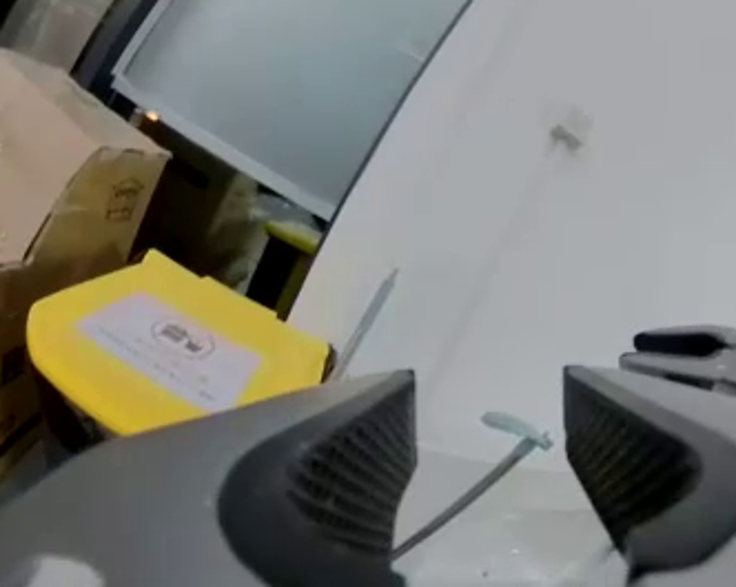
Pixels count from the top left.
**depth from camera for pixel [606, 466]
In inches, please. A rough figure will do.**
About 3 inches

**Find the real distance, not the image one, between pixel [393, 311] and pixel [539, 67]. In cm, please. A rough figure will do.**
About 65 centimetres

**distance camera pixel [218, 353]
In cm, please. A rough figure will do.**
About 48 centimetres

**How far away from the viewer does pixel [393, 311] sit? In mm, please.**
About 728 millimetres

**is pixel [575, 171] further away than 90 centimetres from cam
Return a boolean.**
False

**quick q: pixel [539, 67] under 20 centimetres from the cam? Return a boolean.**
False

